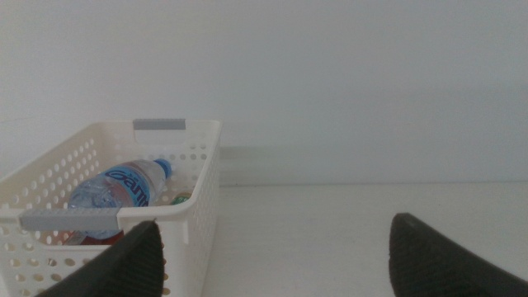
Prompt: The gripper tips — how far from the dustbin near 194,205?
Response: 0.196 m.

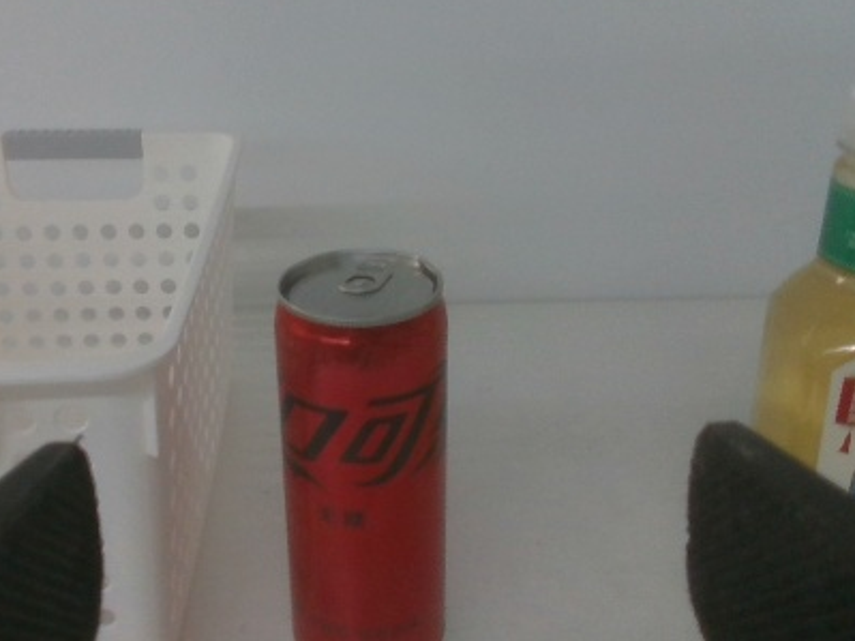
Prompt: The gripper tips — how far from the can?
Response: 0.174 m.

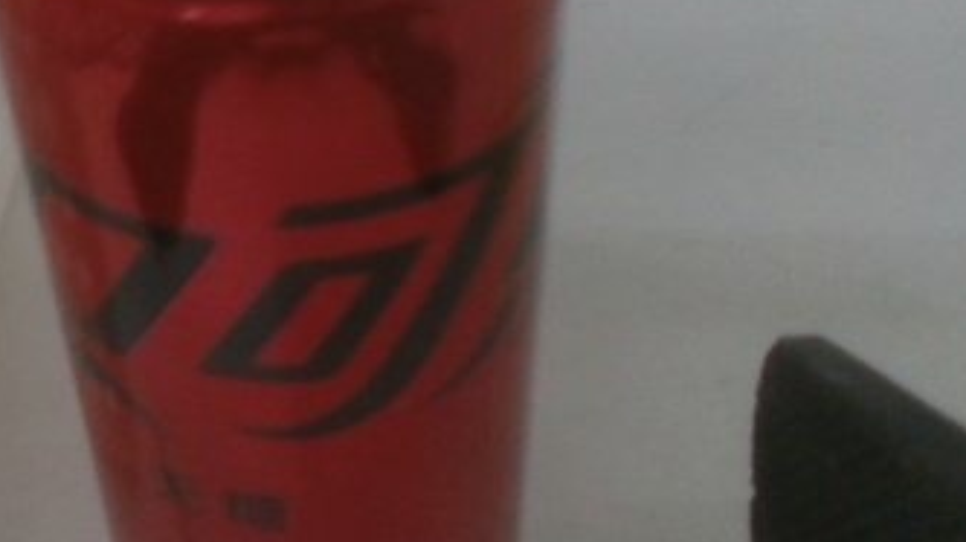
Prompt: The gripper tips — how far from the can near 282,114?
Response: 0.048 m.

